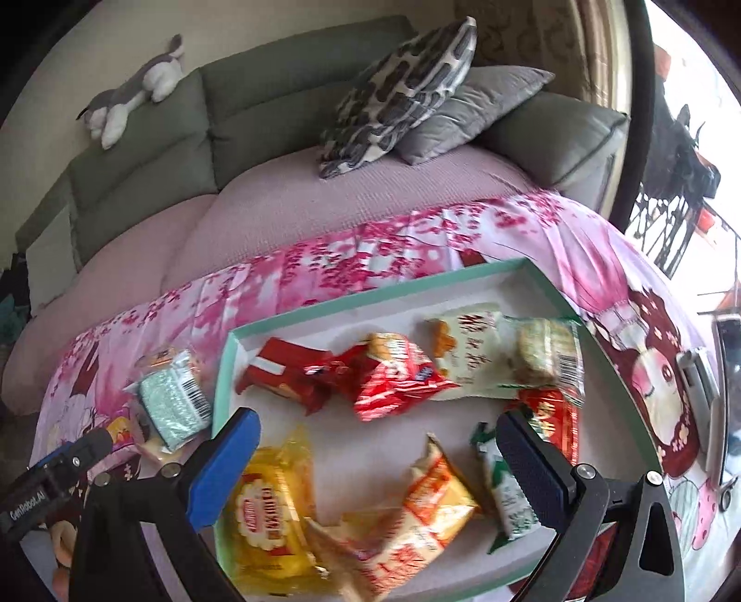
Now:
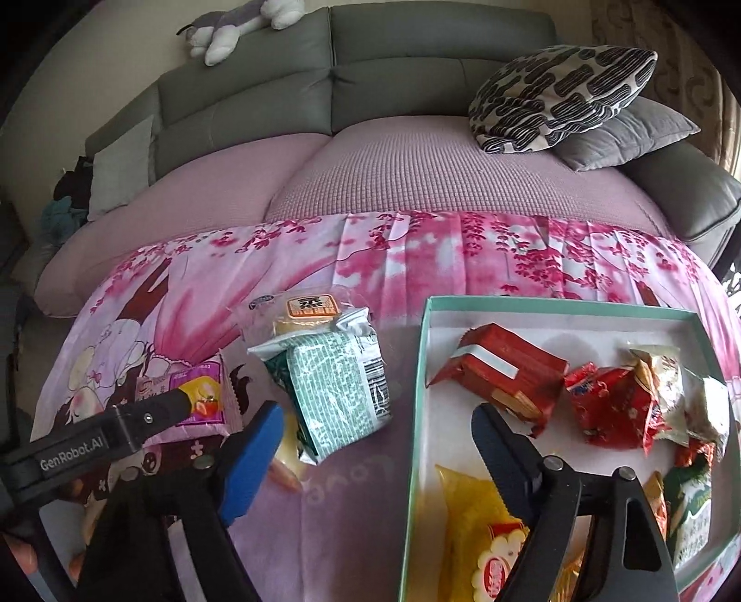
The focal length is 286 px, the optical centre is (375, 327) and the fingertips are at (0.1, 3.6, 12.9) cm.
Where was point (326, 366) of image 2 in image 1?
[159, 390]
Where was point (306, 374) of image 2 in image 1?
[150, 398]
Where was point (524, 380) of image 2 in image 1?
[289, 374]
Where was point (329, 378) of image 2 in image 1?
[162, 397]
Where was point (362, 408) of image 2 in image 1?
[188, 413]
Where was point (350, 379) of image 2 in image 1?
[175, 395]
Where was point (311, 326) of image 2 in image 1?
[158, 368]
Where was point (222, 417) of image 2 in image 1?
[133, 440]
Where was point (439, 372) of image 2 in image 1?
[243, 381]
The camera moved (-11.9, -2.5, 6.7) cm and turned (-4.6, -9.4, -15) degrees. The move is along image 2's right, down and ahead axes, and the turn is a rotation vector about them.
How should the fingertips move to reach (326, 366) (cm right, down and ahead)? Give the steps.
Same point in image 1: (159, 390)
Lens distortion: too large to triangulate
Depth by eye ≈ 13.1 cm
Right of the camera = (x - centre x) × depth / focal length = (326 - 375) × 13.1 / 286 = -2.2 cm
Down from the camera = (y - centre y) × depth / focal length = (366 - 327) × 13.1 / 286 = 1.8 cm
Offset = (right, down, depth) - fingertips = (-2.2, 1.8, 13.1) - (0.1, 3.6, 12.9) = (-2.3, -1.8, 0.2) cm
Between the fingers? maybe
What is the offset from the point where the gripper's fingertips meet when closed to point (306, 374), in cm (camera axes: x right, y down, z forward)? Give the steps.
Same point in image 1: (150, 398)
Lens distortion: too large to triangulate
Depth by eye ≈ 12.6 cm
Right of the camera = (x - centre x) × depth / focal length = (306 - 375) × 12.6 / 286 = -3.0 cm
Down from the camera = (y - centre y) × depth / focal length = (374 - 327) × 12.6 / 286 = 2.1 cm
Offset = (right, down, depth) - fingertips = (-3.0, 2.1, 12.6) - (0.1, 3.6, 12.9) = (-3.1, -1.5, -0.3) cm
Between the fingers? maybe
